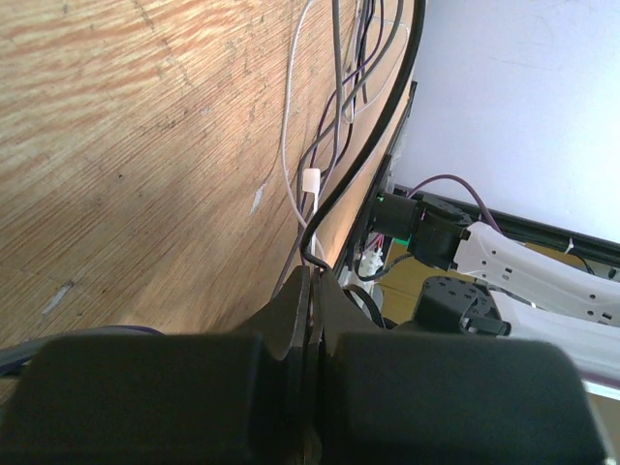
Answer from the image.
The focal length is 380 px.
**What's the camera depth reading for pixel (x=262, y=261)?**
220 millimetres.

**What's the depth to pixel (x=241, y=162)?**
159 millimetres.

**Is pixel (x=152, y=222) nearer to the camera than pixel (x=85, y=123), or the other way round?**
Pixel (x=85, y=123).

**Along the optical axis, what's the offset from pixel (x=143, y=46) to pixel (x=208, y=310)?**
79 millimetres.

